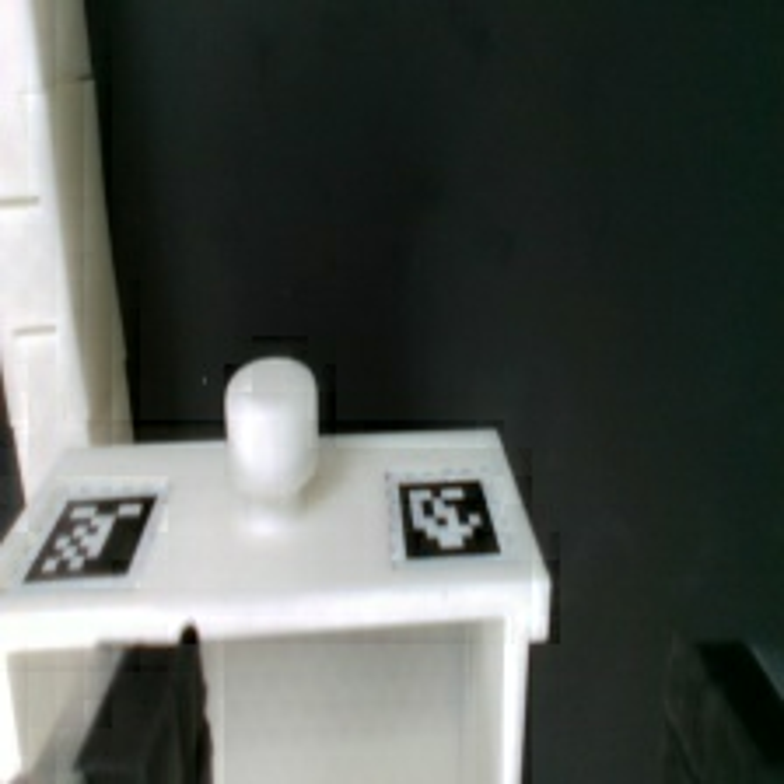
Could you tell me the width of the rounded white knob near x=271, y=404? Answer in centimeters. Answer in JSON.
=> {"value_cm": 1.8}
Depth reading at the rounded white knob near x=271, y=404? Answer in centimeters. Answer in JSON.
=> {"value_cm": 11.1}
